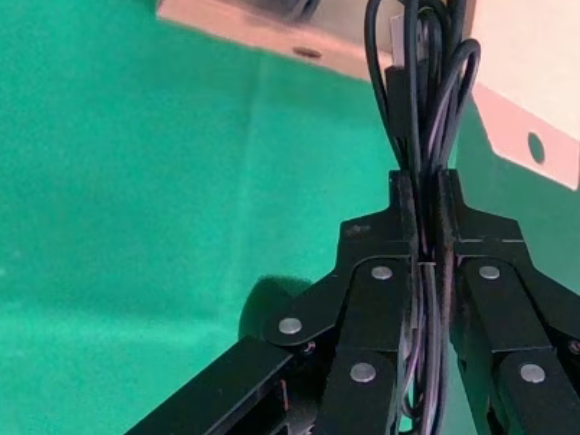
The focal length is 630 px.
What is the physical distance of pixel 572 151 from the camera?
0.45 m

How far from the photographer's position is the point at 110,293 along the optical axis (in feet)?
1.20

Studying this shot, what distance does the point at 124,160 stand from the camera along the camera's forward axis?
0.36 meters

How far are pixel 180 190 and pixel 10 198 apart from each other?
0.09 metres

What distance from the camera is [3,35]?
0.34m

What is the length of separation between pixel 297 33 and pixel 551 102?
0.20 m

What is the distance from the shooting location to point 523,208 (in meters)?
0.45

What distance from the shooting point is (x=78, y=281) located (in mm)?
361

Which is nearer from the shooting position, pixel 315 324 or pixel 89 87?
pixel 315 324

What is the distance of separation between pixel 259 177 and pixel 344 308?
284mm

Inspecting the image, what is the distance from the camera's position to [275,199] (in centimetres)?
39.5

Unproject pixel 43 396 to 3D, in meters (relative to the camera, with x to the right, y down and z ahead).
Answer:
(-0.127, 0.094, 0.358)

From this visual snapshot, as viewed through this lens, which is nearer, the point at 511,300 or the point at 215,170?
the point at 511,300

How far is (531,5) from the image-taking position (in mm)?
412

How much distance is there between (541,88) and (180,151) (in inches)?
9.89

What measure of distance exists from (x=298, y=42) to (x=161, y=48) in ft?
0.26

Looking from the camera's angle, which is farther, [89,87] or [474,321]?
[89,87]

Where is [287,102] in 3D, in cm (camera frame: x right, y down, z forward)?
(-0.1, -7.1, 39.3)

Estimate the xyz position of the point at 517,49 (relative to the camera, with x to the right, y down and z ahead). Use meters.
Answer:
(0.157, -0.116, 0.411)

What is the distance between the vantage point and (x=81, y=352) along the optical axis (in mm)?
363

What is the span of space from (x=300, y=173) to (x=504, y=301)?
0.30 metres
